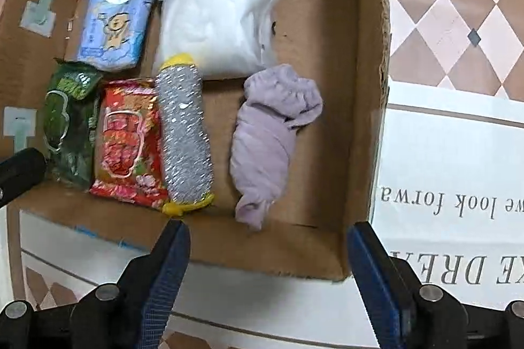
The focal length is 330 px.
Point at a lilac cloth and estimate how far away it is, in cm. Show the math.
Pixel: (270, 128)
Edge pixels: (238, 192), (295, 71)
Size in the image = sqrt((295 - 238)^2 + (192 - 71)^2) = 134 px
Physical size ≈ 9.6 cm
Distance = focal length * physical size / size in the image = 330 * 9.6 / 134 = 23.6 cm
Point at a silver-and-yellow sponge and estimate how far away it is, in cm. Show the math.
Pixel: (184, 132)
Edge pixels: (161, 136), (207, 133)
Size in the image = sqrt((207 - 161)^2 + (136 - 133)^2) = 46 px
Physical size ≈ 3.4 cm
Distance = focal length * physical size / size in the image = 330 * 3.4 / 46 = 24.4 cm
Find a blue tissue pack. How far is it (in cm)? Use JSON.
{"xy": [117, 23], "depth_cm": 27.2}
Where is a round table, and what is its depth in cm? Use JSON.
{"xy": [484, 5], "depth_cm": 24.7}
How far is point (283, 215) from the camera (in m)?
0.267
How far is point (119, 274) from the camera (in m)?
0.305
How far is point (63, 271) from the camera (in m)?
0.321
